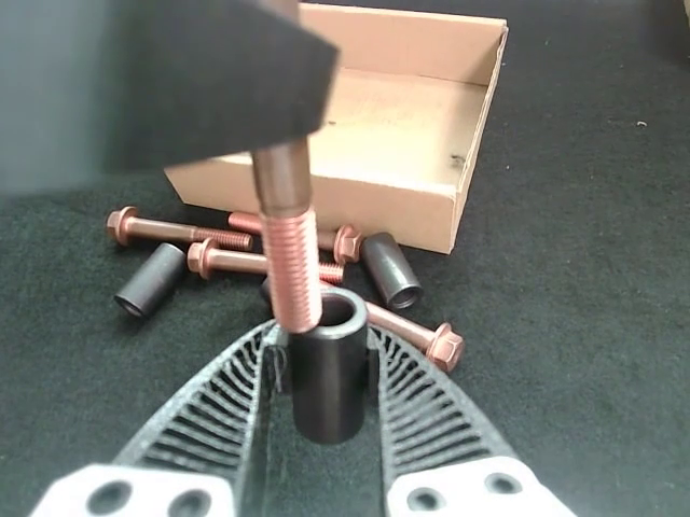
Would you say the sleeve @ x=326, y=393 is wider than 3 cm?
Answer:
No.
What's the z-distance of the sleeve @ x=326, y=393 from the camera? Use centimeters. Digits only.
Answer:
11.5
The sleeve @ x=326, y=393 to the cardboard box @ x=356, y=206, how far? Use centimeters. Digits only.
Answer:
12.9
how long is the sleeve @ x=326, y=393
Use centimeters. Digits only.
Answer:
3.8
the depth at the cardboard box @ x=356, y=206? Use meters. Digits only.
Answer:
0.231
